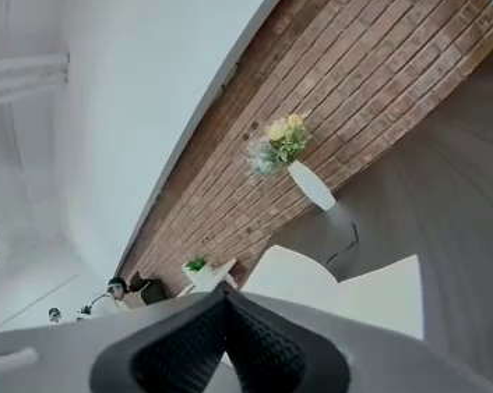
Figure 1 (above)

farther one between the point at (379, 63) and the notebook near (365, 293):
the point at (379, 63)
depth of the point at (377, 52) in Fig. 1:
22.0 inches
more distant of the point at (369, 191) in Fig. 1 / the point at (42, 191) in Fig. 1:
the point at (42, 191) in Fig. 1
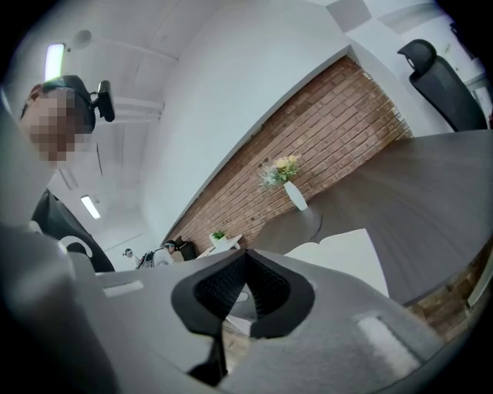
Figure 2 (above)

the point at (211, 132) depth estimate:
35.7 inches
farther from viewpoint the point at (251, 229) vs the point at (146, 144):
the point at (146, 144)
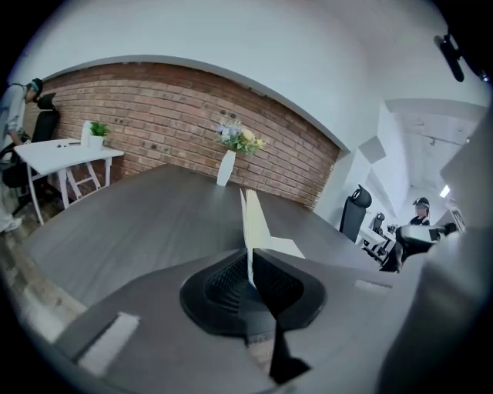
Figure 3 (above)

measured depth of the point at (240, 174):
32.0 inches
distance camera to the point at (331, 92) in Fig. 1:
27.1 inches
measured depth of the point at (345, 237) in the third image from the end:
18.7 inches
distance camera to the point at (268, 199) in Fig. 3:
29.6 inches
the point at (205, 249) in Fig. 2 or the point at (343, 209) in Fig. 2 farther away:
the point at (205, 249) in Fig. 2
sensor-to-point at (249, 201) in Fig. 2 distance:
41.9 inches
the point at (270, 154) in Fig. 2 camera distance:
33.6 inches
